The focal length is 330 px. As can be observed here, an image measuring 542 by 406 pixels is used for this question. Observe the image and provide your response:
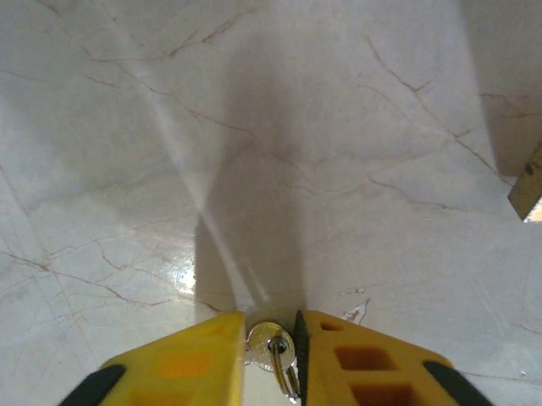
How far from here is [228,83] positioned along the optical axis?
0.078 metres

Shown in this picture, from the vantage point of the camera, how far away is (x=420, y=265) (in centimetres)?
8.6

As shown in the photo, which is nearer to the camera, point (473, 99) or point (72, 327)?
point (473, 99)

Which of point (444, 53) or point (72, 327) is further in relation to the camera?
point (72, 327)

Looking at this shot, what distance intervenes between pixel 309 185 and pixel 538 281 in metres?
0.064

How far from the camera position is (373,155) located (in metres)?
0.079

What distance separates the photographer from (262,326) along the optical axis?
3.69 inches

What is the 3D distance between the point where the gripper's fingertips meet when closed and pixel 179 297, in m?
0.028

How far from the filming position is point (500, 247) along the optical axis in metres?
0.083

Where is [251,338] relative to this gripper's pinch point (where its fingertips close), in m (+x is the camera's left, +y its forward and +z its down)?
(0.006, 0.002, 0.003)

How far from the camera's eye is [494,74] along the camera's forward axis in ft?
0.238

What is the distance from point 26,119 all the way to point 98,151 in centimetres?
2.0

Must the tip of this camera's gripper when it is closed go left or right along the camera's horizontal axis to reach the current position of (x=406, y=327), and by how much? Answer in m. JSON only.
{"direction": "right", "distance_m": 0.037}

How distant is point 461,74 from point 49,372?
0.471 feet

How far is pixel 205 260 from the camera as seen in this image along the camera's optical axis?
9.0cm

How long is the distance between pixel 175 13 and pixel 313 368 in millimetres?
81

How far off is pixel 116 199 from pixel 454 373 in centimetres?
8.5

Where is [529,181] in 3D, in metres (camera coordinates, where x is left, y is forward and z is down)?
(-0.060, 0.075, -0.005)

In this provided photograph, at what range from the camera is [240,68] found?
7.6 centimetres

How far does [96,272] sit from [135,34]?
64 millimetres

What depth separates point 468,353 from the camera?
9.2cm

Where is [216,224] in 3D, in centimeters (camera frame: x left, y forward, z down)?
(1.3, 8.7, 0.5)

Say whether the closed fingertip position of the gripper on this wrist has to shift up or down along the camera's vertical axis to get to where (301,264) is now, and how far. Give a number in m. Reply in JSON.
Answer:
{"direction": "up", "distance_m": 0.019}

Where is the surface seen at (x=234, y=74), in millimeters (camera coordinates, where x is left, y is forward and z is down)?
(8, 77, -30)
